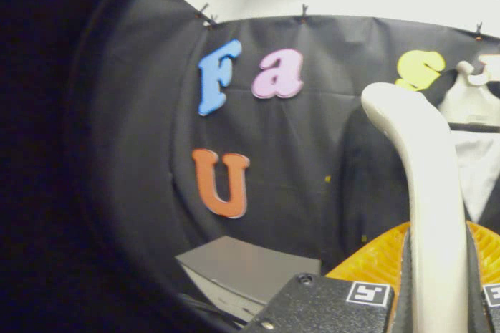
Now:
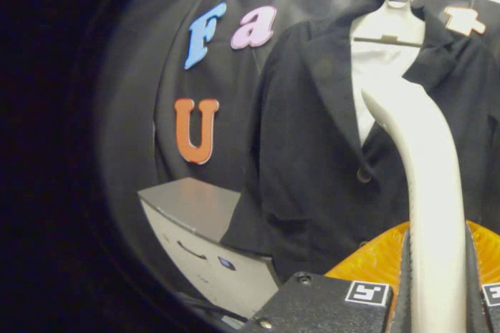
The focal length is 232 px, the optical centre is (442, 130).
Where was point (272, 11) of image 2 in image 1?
[297, 56]
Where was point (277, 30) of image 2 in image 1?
[307, 80]
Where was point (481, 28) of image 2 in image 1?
out of view
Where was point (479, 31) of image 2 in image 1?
out of view
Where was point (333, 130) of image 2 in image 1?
hidden
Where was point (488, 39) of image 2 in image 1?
out of view
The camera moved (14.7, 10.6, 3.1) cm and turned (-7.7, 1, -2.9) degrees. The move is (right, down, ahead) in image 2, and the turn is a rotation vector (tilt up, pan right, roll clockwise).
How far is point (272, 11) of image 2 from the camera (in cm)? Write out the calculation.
In image 1: (297, 56)
Lens distortion: too large to triangulate
Depth by eye ≈ 59.7 cm
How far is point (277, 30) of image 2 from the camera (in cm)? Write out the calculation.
In image 1: (307, 80)
Lens distortion: too large to triangulate
Depth by eye ≈ 61.6 cm
